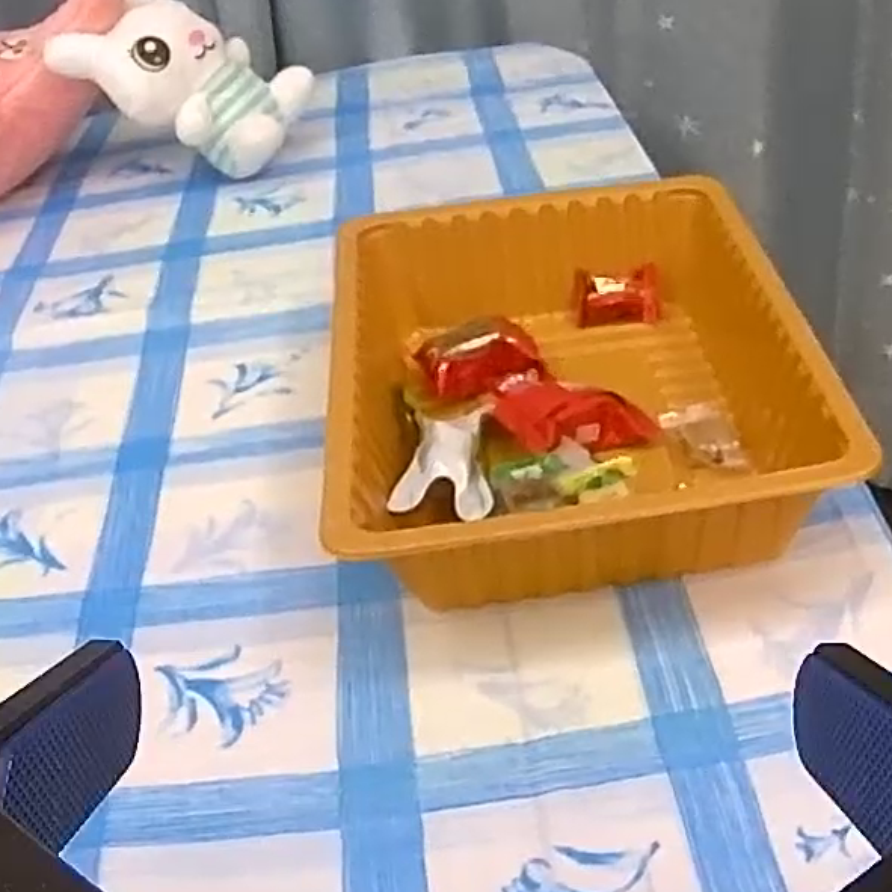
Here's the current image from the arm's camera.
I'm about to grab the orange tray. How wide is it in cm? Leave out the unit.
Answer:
21.4
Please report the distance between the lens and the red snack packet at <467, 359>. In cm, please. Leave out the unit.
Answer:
56.5
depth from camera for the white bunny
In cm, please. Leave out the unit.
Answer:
77.5
